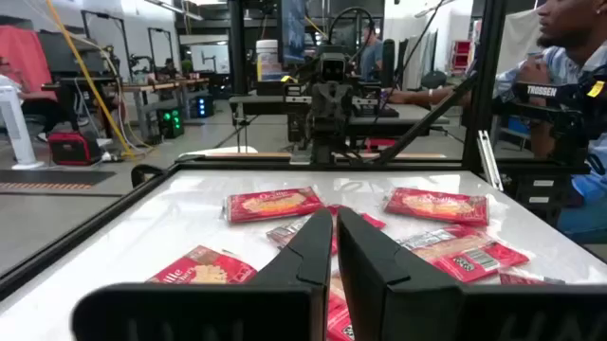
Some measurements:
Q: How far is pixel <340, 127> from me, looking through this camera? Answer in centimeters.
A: ~72.7 centimeters.
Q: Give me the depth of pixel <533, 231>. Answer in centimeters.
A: ~46.2 centimeters.
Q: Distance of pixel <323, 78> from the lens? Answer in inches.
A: ~23.3 inches.
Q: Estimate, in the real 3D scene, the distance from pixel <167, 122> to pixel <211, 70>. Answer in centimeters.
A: ~124.0 centimeters.
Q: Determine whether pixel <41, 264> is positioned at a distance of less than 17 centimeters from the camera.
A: No.
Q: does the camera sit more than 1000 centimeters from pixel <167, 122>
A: No.
